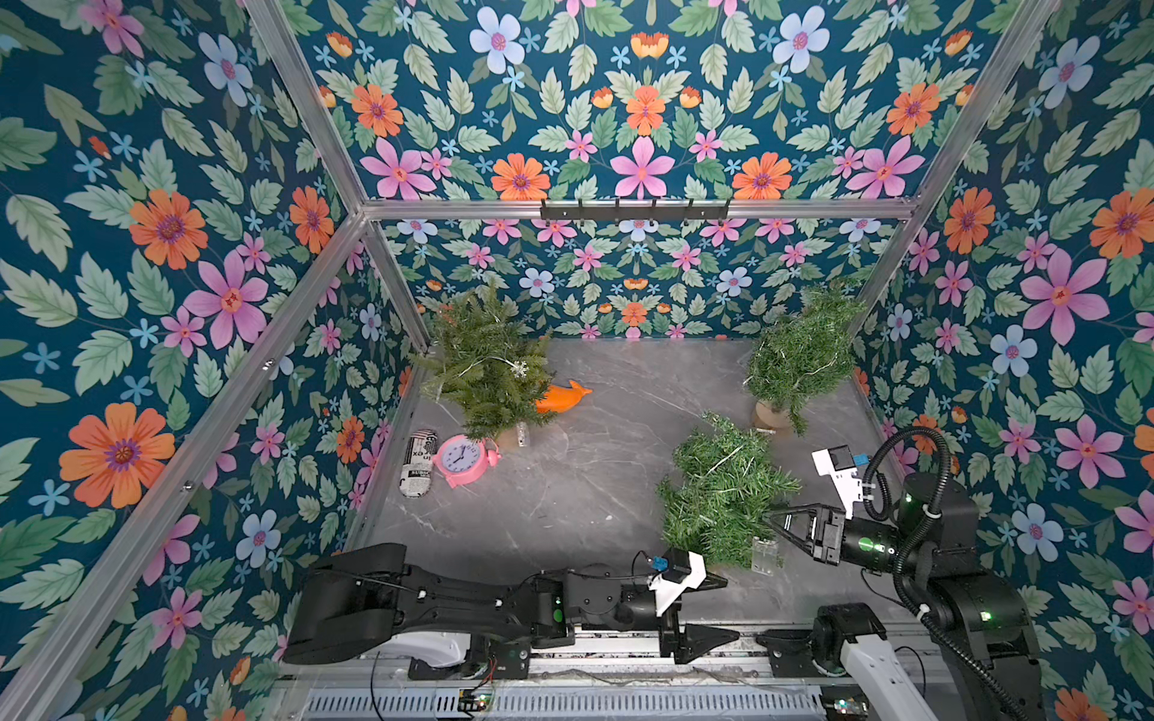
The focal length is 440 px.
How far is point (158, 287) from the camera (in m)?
0.553
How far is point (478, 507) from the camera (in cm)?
93.5
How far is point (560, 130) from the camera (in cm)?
83.6
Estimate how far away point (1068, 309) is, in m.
0.658
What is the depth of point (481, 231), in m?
1.006
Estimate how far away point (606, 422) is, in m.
1.062
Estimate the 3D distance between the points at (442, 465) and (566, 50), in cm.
82.1
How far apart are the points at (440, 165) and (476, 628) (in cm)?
83.6
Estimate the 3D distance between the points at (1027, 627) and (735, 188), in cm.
83.5
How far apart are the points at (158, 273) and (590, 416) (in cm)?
76.9
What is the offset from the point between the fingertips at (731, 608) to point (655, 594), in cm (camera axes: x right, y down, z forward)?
-10.5, -2.9, -2.0
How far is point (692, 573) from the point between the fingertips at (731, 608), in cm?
12.4
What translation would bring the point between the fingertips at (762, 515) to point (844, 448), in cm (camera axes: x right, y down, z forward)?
9.3, -9.8, -3.7
